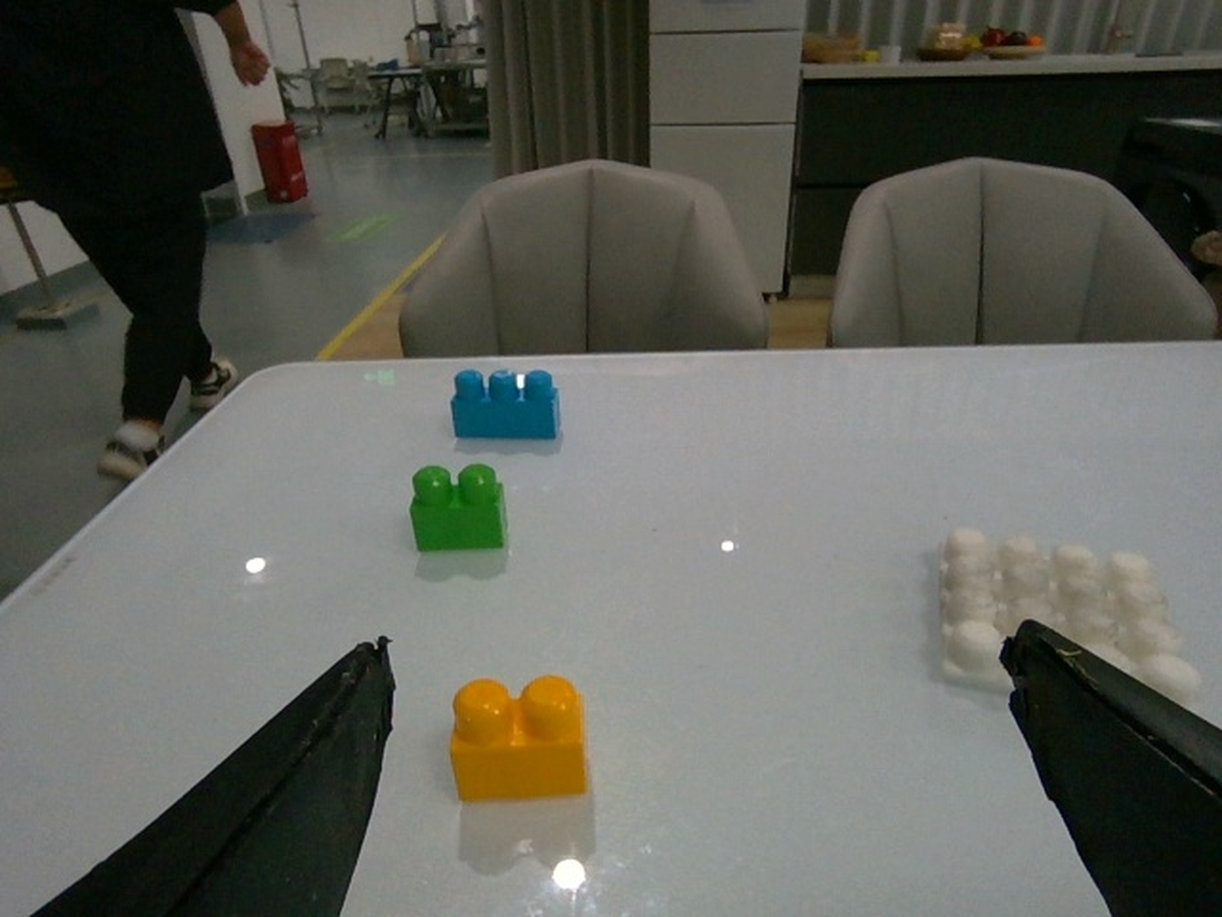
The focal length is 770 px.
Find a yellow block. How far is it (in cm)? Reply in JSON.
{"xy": [522, 736], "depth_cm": 35.7}
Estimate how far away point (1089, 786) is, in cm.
8.4
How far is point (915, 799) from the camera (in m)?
0.37
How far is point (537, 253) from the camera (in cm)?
99.6
